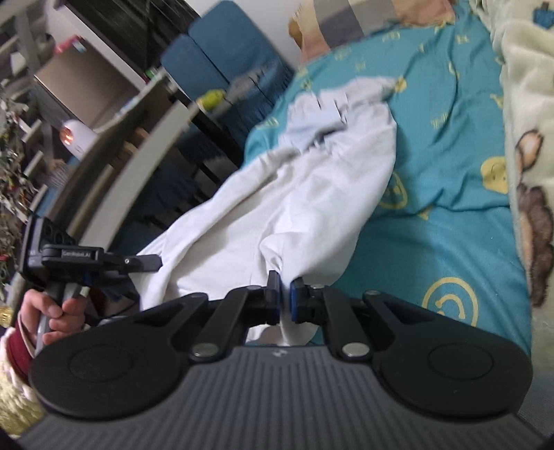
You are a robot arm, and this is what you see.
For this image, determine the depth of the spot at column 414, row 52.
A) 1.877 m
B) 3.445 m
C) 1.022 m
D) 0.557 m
D
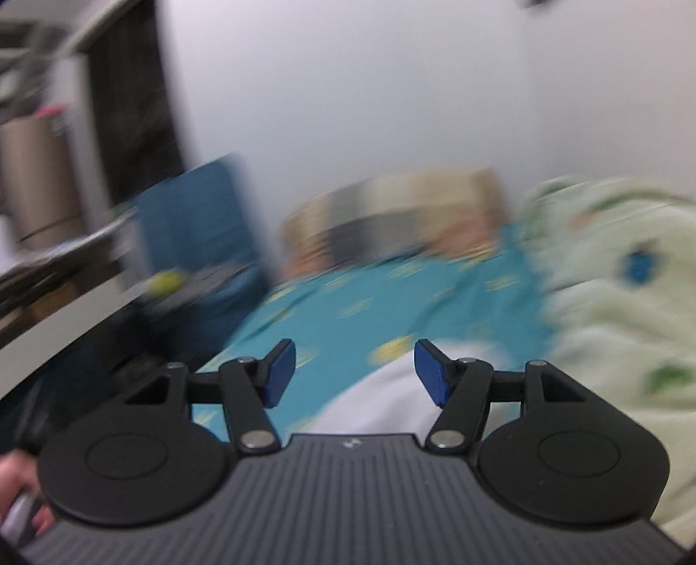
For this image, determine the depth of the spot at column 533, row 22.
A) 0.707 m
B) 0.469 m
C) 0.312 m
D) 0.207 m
A
